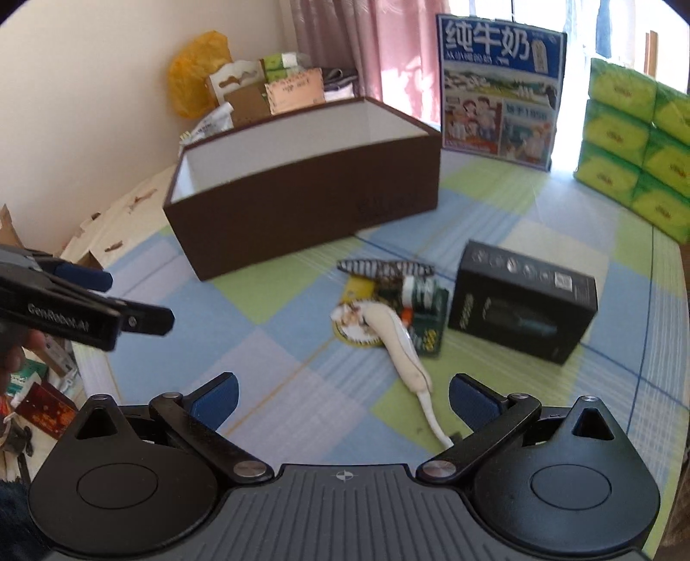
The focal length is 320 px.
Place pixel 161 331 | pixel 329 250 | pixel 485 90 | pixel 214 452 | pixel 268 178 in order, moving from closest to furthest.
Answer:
pixel 214 452, pixel 161 331, pixel 268 178, pixel 329 250, pixel 485 90

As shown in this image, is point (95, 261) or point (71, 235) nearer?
point (95, 261)

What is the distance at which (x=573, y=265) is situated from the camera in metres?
0.331

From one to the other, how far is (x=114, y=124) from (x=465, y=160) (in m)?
1.693

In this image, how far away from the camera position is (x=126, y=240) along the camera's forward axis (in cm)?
106.3

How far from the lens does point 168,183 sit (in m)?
1.371

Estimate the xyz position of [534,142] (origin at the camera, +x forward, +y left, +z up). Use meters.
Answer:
(0.461, -0.344, 0.284)

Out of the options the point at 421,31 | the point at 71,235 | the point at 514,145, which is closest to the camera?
the point at 514,145

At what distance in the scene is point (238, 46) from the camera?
4.703ft

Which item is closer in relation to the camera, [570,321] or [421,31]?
[570,321]

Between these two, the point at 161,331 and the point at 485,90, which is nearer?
the point at 161,331

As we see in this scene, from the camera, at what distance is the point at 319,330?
1.041 feet

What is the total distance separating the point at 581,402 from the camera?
7.3 cm

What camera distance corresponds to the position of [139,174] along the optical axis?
4.698 ft

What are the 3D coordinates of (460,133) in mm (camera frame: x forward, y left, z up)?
(526, -218, 312)

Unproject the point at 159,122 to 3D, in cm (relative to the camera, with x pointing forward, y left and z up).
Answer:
(136.2, 101.6, 96.8)

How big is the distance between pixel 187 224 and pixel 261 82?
140.9 cm

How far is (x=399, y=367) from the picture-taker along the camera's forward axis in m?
0.266

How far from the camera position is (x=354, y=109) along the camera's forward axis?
0.517 m

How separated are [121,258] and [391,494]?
0.579 meters

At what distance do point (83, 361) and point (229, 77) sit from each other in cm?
151.7

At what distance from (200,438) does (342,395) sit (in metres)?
0.210

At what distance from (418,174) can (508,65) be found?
29.2cm
